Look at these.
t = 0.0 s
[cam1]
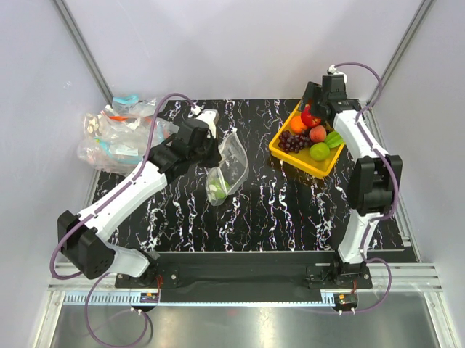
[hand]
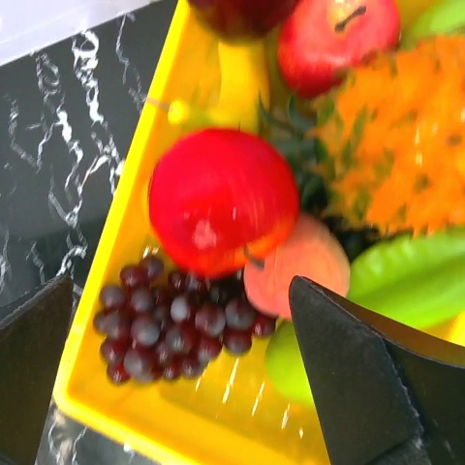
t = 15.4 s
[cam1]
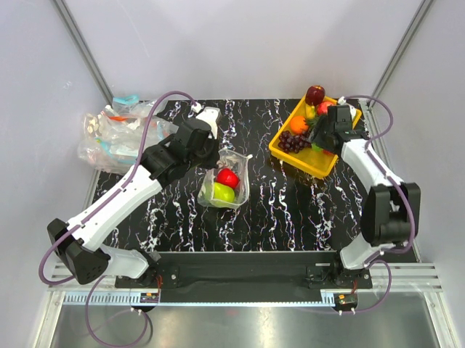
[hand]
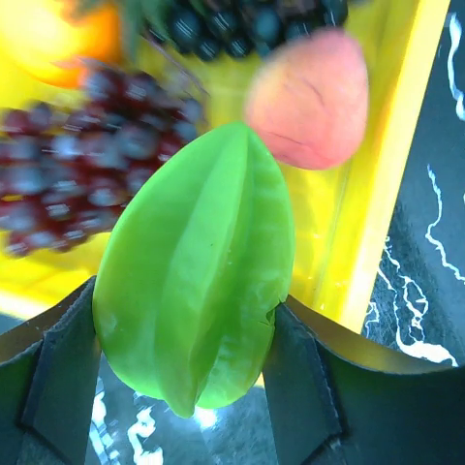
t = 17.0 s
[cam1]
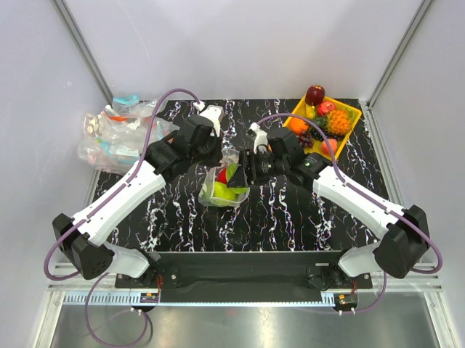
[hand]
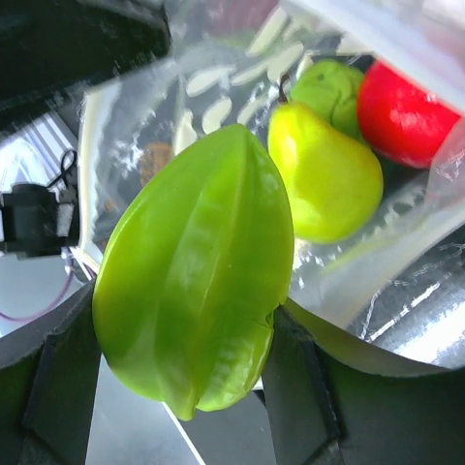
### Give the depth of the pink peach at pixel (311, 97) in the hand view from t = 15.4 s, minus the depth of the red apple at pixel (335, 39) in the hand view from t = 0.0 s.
-0.062 m.

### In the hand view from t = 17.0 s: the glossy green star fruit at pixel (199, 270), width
0.055 m.

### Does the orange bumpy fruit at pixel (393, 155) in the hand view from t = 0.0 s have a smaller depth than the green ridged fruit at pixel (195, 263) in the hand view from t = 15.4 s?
No.

